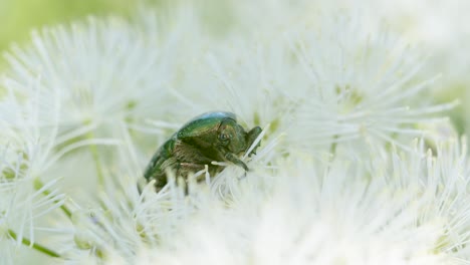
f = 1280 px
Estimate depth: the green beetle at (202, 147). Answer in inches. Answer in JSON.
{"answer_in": 6.1}
